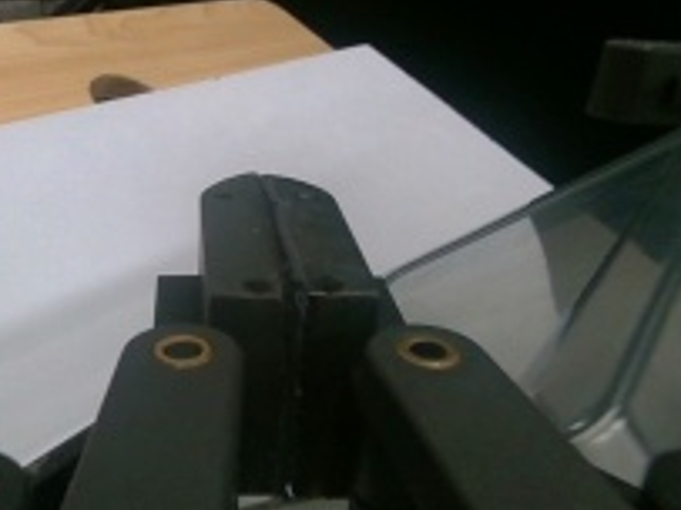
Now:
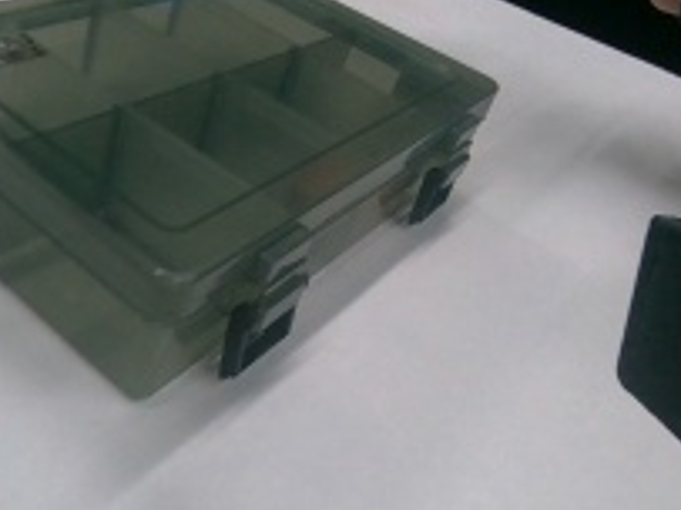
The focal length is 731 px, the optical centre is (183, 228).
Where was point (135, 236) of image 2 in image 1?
out of view
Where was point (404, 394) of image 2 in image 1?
out of view
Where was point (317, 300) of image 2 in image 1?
out of view
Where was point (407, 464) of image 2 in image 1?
out of view
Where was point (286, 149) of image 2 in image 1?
out of view
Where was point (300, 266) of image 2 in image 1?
out of view
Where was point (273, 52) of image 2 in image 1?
out of view
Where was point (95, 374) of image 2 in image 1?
out of view
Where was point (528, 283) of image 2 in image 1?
out of view
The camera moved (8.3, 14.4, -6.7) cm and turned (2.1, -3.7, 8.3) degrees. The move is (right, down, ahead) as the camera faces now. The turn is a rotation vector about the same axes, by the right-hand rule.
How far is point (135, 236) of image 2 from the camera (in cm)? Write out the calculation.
Same point in image 1: out of view, so can't triangulate
Depth ≈ 16.6 cm
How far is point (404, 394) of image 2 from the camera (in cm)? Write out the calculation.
Same point in image 1: out of view, so can't triangulate
Depth ≈ 21.0 cm
